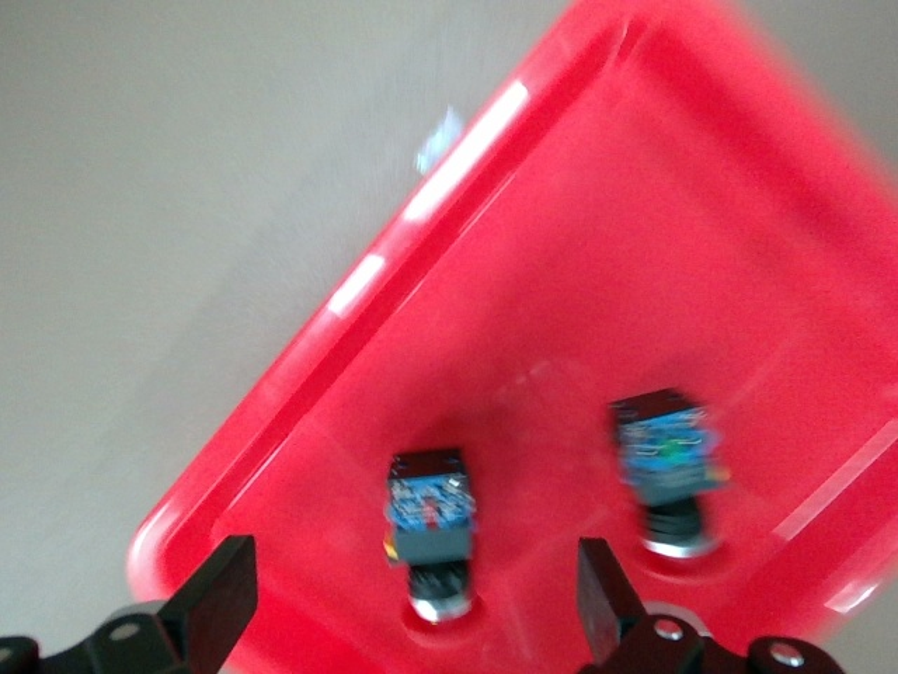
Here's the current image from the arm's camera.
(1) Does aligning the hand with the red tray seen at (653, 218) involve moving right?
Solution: Yes.
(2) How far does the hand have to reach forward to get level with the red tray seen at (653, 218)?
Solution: 7.6 centimeters along the approach axis.
